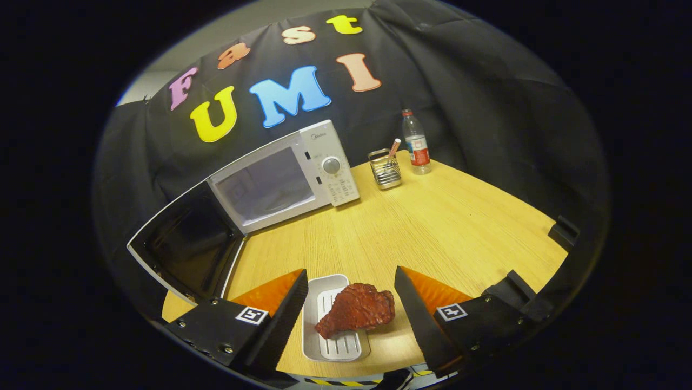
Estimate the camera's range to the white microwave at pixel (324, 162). The estimated depth of the white microwave at pixel (324, 162) from the camera is 39.0 cm.
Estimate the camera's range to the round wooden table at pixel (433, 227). The estimated depth of the round wooden table at pixel (433, 227) from the camera is 27.8 cm.
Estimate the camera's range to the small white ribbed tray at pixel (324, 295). The estimated depth of the small white ribbed tray at pixel (324, 295) from the camera is 22.3 cm.
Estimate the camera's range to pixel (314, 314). The estimated depth of pixel (314, 314) from the camera is 18.6 cm.
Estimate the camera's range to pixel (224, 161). The estimated depth of pixel (224, 161) from the camera is 71.7 cm.
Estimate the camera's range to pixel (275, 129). The estimated depth of pixel (275, 129) from the camera is 72.6 cm.
